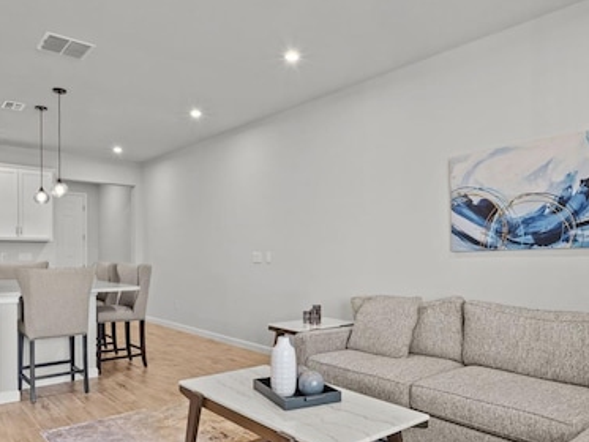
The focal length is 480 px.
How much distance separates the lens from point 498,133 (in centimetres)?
341

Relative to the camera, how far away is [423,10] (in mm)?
3170

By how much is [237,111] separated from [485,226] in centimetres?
303

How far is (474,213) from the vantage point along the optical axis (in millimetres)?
3471

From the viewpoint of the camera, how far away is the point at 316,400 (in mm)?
2059

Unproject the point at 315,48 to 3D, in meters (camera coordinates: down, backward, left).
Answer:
(-1.29, -3.74, -0.16)

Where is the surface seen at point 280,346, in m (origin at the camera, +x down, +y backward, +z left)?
(0.57, -2.15, 0.06)

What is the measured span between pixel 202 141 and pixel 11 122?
88.2 inches

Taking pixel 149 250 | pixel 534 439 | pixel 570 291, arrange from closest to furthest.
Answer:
pixel 534 439 → pixel 570 291 → pixel 149 250

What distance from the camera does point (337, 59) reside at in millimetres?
3939

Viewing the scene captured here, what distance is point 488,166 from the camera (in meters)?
3.42

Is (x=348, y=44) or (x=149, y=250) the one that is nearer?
(x=348, y=44)

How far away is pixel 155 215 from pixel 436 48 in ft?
17.5

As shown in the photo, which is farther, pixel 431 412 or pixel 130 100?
pixel 130 100

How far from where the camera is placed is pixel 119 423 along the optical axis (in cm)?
315

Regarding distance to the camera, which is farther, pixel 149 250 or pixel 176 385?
pixel 149 250

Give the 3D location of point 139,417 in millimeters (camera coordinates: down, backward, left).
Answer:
(1370, -3266, 1074)

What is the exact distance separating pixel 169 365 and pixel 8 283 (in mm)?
1770

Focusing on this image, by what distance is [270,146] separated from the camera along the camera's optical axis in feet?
18.0

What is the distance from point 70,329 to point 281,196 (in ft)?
8.08

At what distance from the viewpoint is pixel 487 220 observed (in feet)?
11.1

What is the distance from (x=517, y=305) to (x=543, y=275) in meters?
0.27

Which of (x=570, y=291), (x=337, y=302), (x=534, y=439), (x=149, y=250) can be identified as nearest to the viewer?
(x=534, y=439)
